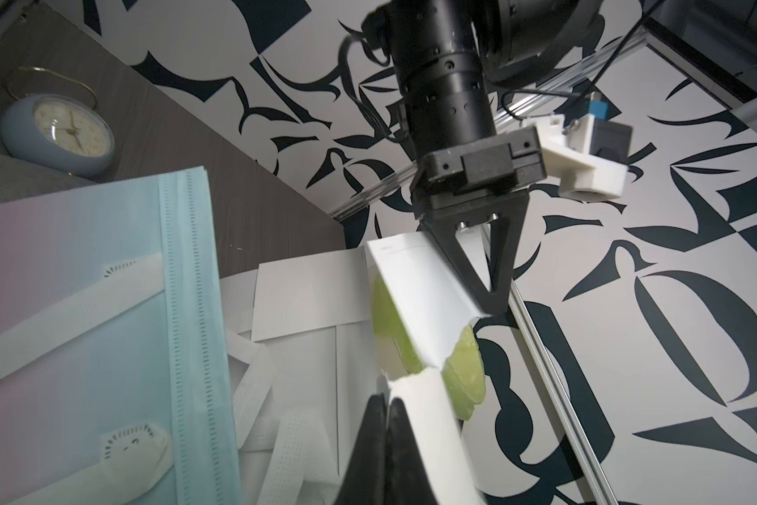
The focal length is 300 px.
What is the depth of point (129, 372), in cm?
17.2
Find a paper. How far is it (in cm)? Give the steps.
Position in the image: (312, 291)
Endpoints: (254, 303), (366, 283)
Size in the image = sqrt((366 - 254)^2 + (303 - 283)^2) = 114 px
Actual size ≈ 12.5 cm
Depth = focal length * actual size / size in the image = 300 * 12.5 / 114 = 32.9 cm
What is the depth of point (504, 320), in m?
0.676
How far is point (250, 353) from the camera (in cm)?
28.8
